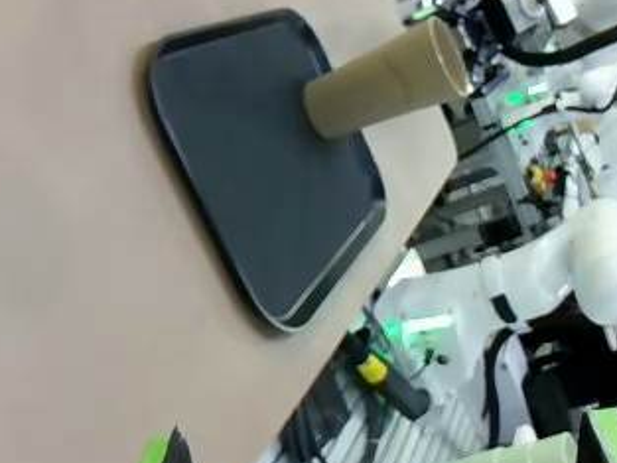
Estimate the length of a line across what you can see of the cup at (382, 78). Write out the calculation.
Physical span ≈ 6.7 cm
Edge pixels: (373, 50), (394, 114)
Span in pixels = √((394 − 373)² + (114 − 50)²) = 67 px
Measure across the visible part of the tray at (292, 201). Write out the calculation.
Physical span ≈ 26.0 cm
Edge pixels: (212, 29), (332, 288)
Span in pixels = √((332 − 212)² + (288 − 29)²) = 285 px
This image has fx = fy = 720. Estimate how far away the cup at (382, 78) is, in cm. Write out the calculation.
Distance from the camera = focal length × physical span ÷ span in pixels = 720 × 6.7 ÷ 67 = 72.0 cm
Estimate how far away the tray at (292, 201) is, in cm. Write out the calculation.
Distance from the camera = focal length × physical span ÷ span in pixels = 720 × 26.0 ÷ 285 = 65.7 cm
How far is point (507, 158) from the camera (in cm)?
264.5
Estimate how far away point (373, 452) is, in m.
0.927
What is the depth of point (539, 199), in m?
2.568
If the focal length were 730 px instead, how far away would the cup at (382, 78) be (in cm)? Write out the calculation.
Distance from the camera = focal length × physical span ÷ span in pixels = 730 × 6.7 ÷ 67 = 73.0 cm
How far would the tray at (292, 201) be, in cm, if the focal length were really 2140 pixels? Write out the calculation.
Distance from the camera = focal length × physical span ÷ span in pixels = 2140 × 26.0 ÷ 285 = 195.2 cm
